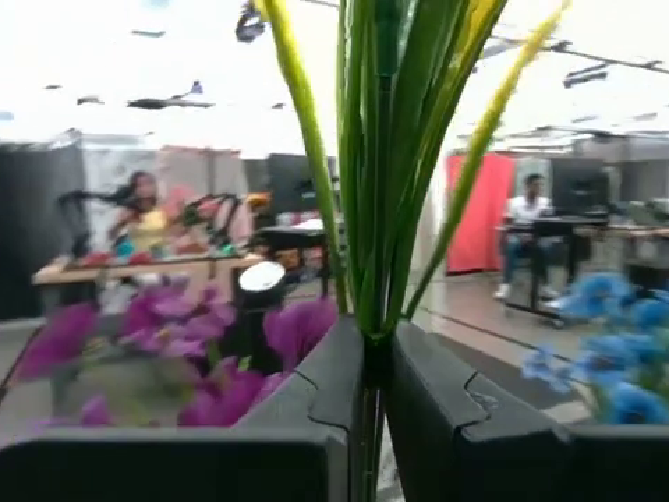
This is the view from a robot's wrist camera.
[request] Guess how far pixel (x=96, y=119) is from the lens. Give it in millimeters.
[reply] Approximately 3227 millimeters
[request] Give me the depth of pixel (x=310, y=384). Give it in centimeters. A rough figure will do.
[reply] Approximately 7 centimeters
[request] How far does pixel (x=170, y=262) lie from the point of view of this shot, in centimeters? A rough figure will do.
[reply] Approximately 264 centimeters
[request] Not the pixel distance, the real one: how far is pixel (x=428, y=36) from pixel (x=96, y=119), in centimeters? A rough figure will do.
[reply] Approximately 369 centimeters
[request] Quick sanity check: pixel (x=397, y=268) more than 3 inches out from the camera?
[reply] Yes
